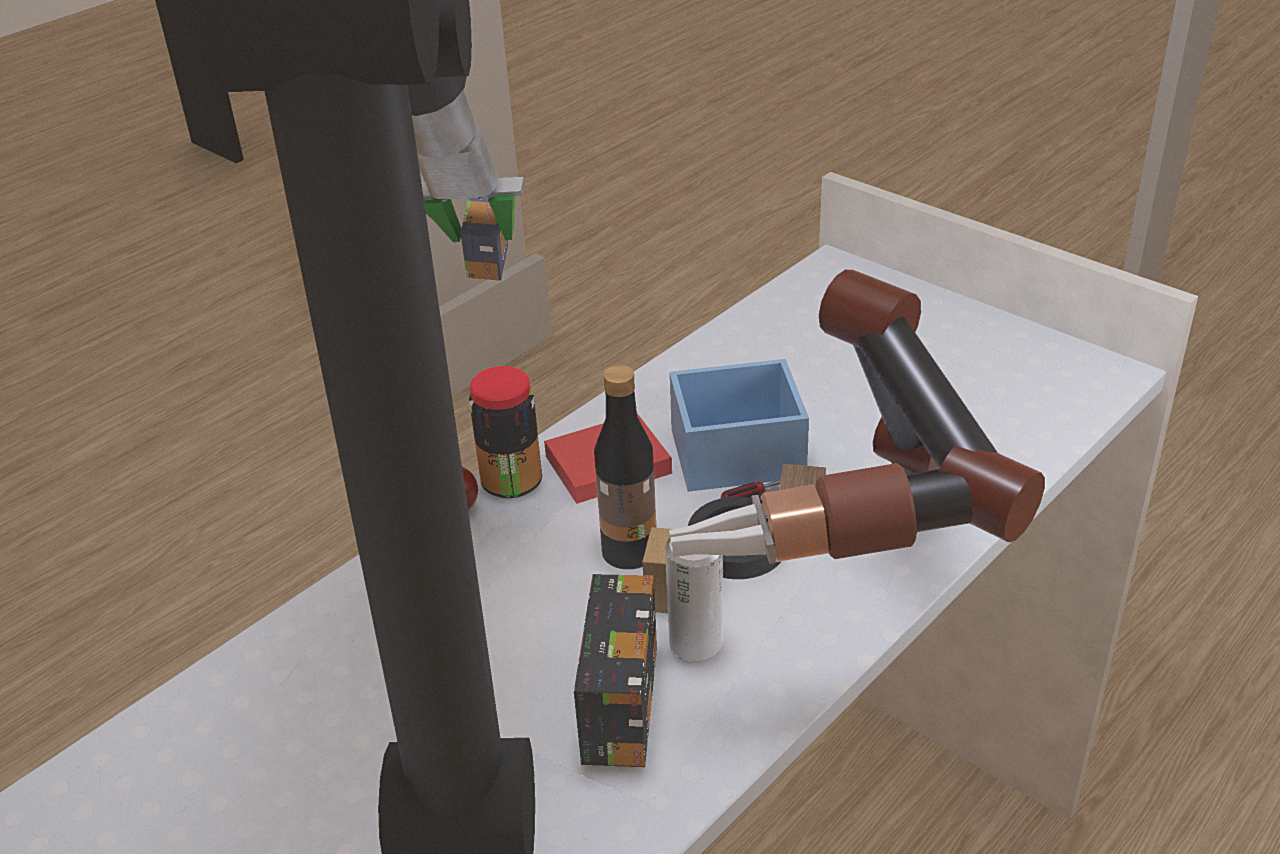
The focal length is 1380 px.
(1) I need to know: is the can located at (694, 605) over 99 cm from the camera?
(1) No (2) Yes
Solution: (2) Yes
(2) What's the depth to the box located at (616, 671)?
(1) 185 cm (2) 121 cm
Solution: (2) 121 cm
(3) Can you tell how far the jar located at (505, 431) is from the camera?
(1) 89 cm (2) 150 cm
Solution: (2) 150 cm
